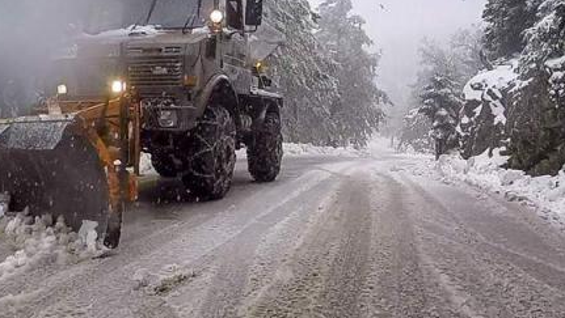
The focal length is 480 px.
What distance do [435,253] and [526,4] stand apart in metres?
11.8

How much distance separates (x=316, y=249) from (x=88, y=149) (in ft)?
6.36

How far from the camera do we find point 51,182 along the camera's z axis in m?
4.36

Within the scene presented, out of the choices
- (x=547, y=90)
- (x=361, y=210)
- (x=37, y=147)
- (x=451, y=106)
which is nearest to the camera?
(x=37, y=147)

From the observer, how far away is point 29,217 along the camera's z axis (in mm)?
4508

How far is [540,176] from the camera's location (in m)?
7.90

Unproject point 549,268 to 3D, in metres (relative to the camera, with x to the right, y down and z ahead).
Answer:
(1.91, 0.79, 3.23)

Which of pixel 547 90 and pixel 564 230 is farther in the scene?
pixel 547 90

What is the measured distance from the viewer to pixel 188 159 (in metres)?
5.83

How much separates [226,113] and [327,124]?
869 inches

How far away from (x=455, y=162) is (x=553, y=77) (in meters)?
4.57

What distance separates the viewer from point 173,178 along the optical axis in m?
7.96

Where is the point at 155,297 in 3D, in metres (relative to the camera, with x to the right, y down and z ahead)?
(-0.70, 0.79, 2.81)

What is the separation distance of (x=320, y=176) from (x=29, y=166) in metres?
5.93

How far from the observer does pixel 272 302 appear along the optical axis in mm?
2666

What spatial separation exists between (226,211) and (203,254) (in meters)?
1.75

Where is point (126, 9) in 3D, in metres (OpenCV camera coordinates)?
(-2.03, -1.98, 6.76)

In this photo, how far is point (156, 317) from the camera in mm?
2529

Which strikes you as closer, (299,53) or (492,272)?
(492,272)

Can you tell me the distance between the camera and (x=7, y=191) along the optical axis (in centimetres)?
495

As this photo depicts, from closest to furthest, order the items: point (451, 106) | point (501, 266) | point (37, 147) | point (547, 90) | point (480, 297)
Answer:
point (480, 297)
point (501, 266)
point (37, 147)
point (547, 90)
point (451, 106)

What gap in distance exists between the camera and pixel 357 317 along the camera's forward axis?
244 centimetres

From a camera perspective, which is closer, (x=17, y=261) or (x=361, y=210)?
(x=17, y=261)
